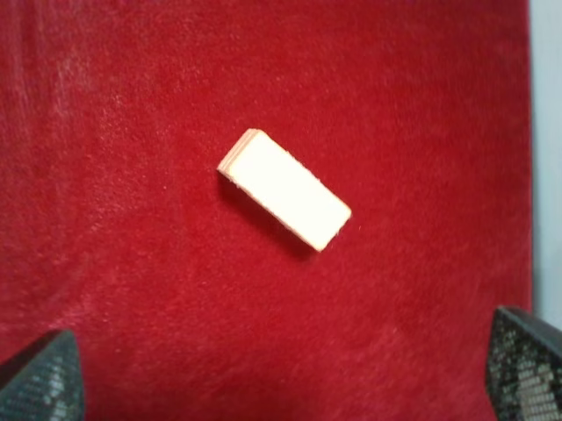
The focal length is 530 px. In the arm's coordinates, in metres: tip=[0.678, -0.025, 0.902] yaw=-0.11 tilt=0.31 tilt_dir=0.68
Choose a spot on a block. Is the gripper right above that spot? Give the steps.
Block: pixel (258, 166)
Where the gripper would land: (216, 217)
Offset right in the picture ≈ 0.017 m
Offset up in the picture ≈ 0.030 m
Picture right, in the arm's axes = (cos(yaw), sin(yaw)) = (cos(-0.11), sin(-0.11)) = (0.994, -0.110)
Picture up, in the arm's axes = (-sin(yaw), cos(yaw)) = (0.110, 0.994)
Move = offset right * picture right + offset up * picture up = 0.017 * (0.994, -0.110) + 0.030 * (0.110, 0.994) = (0.020, 0.028) m
New position = tip + move = (0.678, -0.025) + (0.020, 0.028) = (0.698, 0.003) m
Distance to move = sqrt(0.020^2 + 0.028^2) = 0.034 m
Lined up (within 0.02 m)? 0.034 >= 0.02, so no
